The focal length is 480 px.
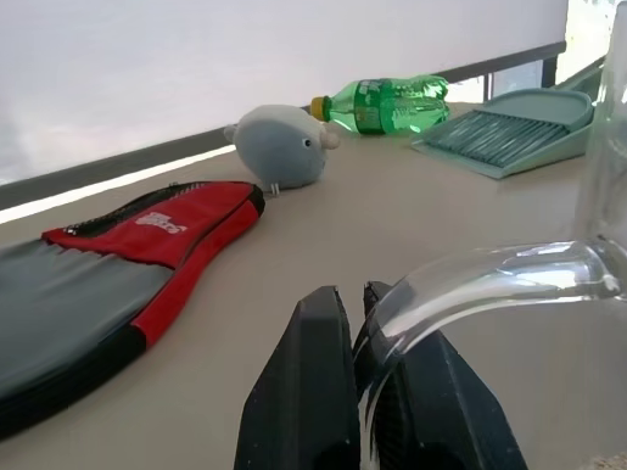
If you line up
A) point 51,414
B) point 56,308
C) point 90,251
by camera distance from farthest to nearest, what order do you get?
1. point 90,251
2. point 56,308
3. point 51,414

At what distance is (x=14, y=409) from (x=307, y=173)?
0.986ft

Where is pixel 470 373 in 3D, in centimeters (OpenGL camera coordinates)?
(2.3, -2.0, -6.8)

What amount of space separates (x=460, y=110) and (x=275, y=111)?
32.5cm

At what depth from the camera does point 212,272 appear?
11.75 inches

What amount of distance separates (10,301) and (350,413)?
260 millimetres

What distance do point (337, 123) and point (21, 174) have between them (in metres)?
0.400

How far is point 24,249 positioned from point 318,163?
0.242 metres

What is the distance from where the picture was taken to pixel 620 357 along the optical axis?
6.67 inches

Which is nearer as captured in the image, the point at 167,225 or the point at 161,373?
the point at 161,373

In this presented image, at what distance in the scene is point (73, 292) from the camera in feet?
0.848

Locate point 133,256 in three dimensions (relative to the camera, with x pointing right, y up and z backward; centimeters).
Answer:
(-11.0, -1.3, -29.1)

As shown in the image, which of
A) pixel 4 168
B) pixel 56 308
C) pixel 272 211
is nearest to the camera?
pixel 56 308

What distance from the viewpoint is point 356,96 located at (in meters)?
0.570

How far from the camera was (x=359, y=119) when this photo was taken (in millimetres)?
578

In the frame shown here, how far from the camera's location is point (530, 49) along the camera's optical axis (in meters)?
1.289

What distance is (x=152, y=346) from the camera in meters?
0.230

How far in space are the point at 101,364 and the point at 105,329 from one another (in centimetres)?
1.8

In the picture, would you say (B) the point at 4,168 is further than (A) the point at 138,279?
Yes

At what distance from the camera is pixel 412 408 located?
0.063m

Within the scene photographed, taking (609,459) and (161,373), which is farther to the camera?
(161,373)

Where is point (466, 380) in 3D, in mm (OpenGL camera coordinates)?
(22, -21, -67)

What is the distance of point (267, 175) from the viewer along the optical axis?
0.427 m
